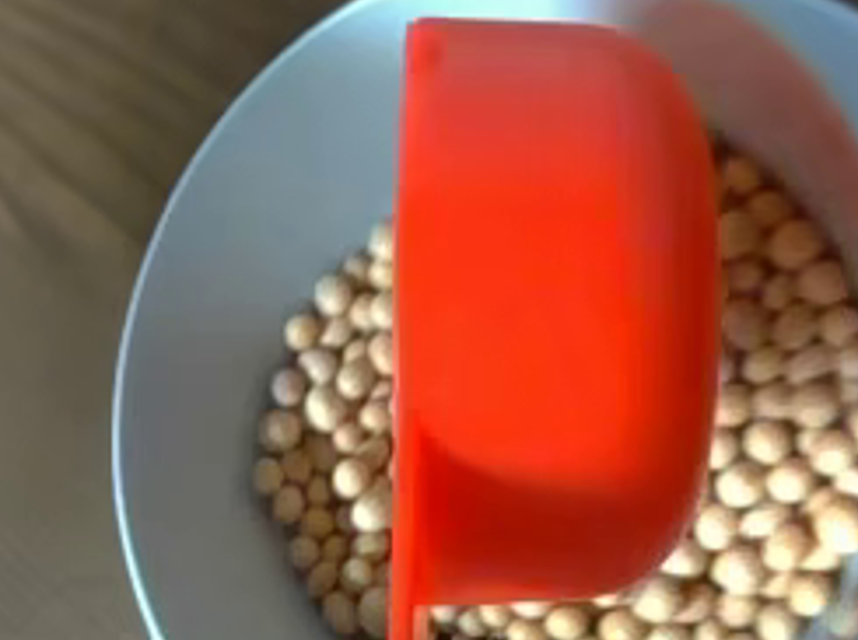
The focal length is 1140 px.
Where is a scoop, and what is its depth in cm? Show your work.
Location: (551, 225)
Edges: (396, 394), (711, 401)
Size in the image = √((711 - 396)² + (401 - 394)²) = 315 px
Real size ≈ 2.8 cm
Depth = focal length · real size / size in the image = 1140 · 2.8 / 315 = 10.1 cm
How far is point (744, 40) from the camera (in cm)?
13.7
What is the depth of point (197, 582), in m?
0.178
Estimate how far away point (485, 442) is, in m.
0.096
